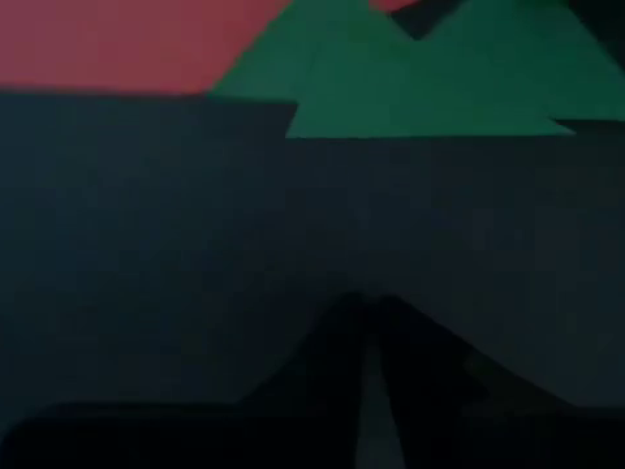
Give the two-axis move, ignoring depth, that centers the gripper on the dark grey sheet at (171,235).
Left: 51 mm, up: 19 mm.
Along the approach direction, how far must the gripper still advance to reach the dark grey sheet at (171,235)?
5 mm.
